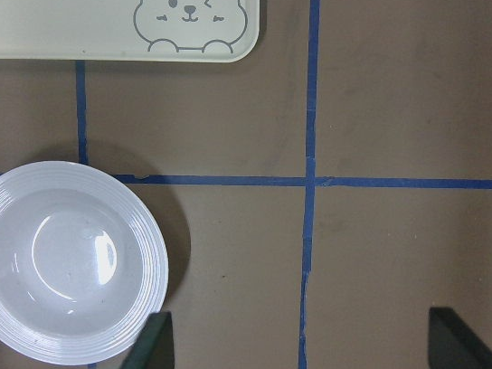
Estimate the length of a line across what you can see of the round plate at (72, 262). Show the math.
True span ≈ 22.2 cm
Edge pixels: (71, 163), (71, 364)
Span in pixels = 364 − 163 = 201 px
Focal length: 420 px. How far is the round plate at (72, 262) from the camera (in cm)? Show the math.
Distance = focal length × true span ÷ span in pixels = 420 × 22.2 ÷ 201 = 46.4 cm
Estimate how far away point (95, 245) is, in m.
0.459
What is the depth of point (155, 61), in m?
0.435
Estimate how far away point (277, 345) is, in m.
0.481
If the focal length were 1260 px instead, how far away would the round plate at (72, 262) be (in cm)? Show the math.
Distance = focal length × true span ÷ span in pixels = 1260 × 22.2 ÷ 201 = 139.2 cm
